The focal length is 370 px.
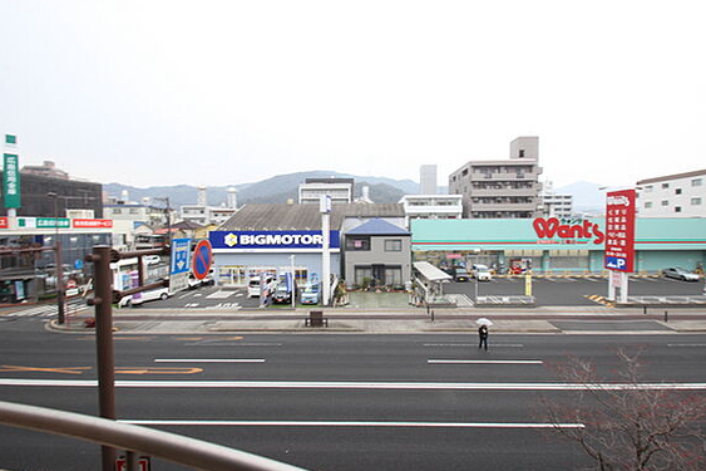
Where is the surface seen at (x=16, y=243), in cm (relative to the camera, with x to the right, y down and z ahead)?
(-3059, 69, 3332)

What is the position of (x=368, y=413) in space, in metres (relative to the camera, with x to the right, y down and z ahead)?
(0.49, 5.86, 12.14)

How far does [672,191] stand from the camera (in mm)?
58437

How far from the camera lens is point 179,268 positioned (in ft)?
23.7

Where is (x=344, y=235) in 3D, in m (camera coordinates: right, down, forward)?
(-0.91, 0.01, 37.90)

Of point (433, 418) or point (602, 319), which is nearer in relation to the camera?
point (433, 418)

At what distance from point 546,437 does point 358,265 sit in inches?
988

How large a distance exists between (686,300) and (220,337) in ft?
116

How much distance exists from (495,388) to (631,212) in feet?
70.5

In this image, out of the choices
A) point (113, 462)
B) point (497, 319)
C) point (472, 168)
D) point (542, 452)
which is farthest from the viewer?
point (472, 168)

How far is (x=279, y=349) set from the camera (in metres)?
19.1

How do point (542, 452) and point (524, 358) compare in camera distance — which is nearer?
point (542, 452)

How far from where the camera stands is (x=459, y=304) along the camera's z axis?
29.5 metres

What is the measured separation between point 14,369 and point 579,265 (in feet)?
158

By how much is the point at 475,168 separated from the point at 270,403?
60.4 metres

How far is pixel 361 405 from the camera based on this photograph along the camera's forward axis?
502 inches

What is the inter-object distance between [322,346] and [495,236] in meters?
28.0

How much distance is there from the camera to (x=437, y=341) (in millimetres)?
20658

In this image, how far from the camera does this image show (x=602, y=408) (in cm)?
1230

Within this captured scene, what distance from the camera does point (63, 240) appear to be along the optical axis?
37134 mm

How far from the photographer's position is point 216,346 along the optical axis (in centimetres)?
1992

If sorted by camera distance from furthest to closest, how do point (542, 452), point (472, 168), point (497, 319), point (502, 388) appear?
point (472, 168) → point (497, 319) → point (502, 388) → point (542, 452)

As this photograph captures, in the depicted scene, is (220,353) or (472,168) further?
(472,168)
